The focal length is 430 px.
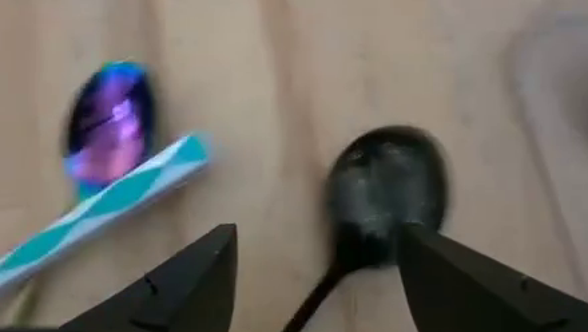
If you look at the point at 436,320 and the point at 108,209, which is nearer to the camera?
the point at 436,320

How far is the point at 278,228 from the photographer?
143 millimetres

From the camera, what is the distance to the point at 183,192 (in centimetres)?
14.3

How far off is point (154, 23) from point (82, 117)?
47 mm

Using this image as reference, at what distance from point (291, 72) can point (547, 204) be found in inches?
3.98

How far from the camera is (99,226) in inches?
5.09

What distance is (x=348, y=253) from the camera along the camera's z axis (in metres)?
0.139

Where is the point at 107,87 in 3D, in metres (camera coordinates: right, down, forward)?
(-0.059, -0.025, 0.135)

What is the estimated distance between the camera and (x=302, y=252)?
0.142m

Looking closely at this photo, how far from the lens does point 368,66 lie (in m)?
0.162

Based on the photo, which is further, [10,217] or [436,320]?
[10,217]

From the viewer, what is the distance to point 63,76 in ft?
0.485

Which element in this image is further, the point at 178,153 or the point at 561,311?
the point at 178,153

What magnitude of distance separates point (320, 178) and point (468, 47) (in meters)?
0.078

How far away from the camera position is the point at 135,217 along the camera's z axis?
5.47 inches

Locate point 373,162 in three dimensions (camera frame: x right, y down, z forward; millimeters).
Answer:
(26, -1, 144)

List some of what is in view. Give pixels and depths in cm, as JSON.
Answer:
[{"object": "black spoon", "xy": [381, 196], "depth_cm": 14.0}, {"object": "purple spoon", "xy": [110, 123], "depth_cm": 13.2}]
